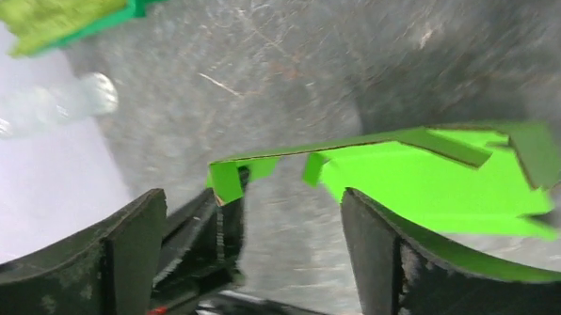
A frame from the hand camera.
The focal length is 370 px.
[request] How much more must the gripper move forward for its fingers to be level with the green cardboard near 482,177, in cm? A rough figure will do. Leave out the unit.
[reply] 7
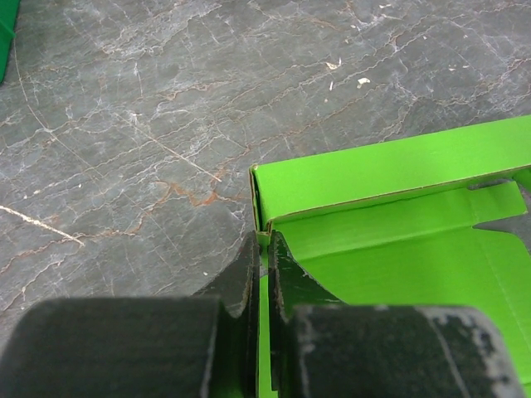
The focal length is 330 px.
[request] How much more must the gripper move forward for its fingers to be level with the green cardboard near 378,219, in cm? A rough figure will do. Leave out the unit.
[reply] 3
